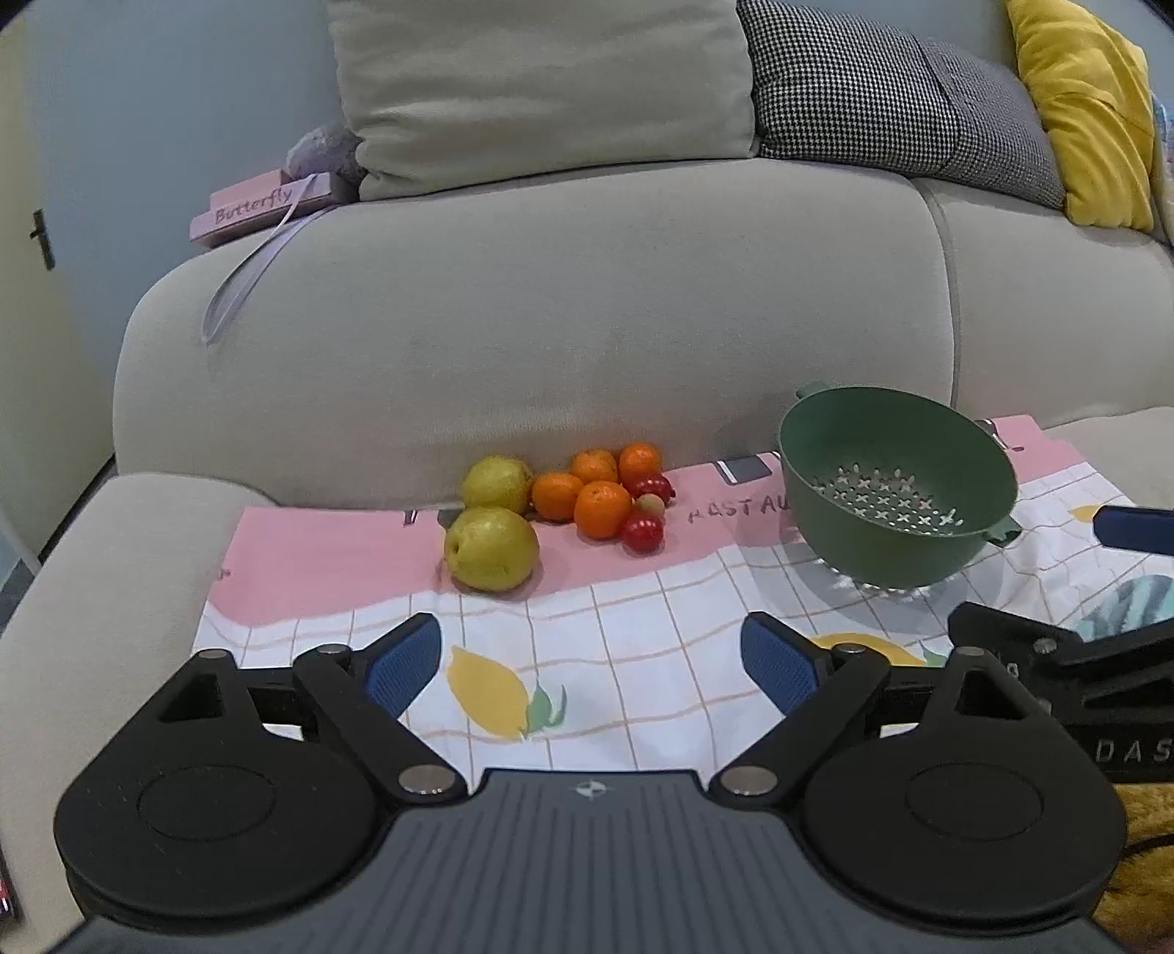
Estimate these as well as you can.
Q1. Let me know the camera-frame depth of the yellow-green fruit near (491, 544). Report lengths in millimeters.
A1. 382 mm

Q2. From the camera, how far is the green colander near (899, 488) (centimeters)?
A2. 44.5 cm

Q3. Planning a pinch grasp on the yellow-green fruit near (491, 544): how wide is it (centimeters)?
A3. 7.0 cm

